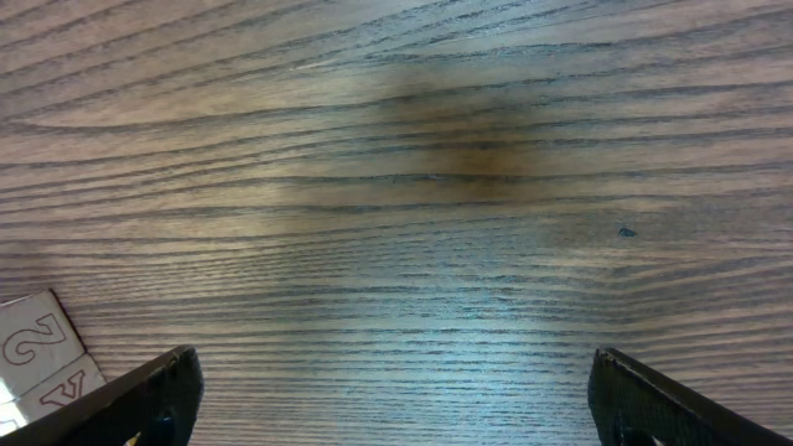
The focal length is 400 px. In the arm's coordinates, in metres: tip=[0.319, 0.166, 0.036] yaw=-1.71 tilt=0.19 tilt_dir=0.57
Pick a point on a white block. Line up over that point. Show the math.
White block: at (36, 345)
Where the gripper would land: (409, 288)
Offset right in the picture ≈ -0.140 m
Offset up in the picture ≈ -0.028 m
Picture right, in the arm's axes = (cos(yaw), sin(yaw)) = (cos(-1.71), sin(-1.71)) = (-0.139, -0.990)
Picture up, in the arm's axes = (-sin(yaw), cos(yaw)) = (0.990, -0.139)
Move = offset right * picture right + offset up * picture up = -0.140 * (-0.139, -0.990) + (-0.028) * (0.990, -0.139) = (-0.008, 0.142) m
Goal = tip + move = (0.319, 0.166) + (-0.008, 0.142) = (0.311, 0.308) m
Length of the move = sqrt((-0.008)^2 + 0.142^2) = 0.142 m
Lined up before the move (within 0.02 m)? 0.142 >= 0.02, so no
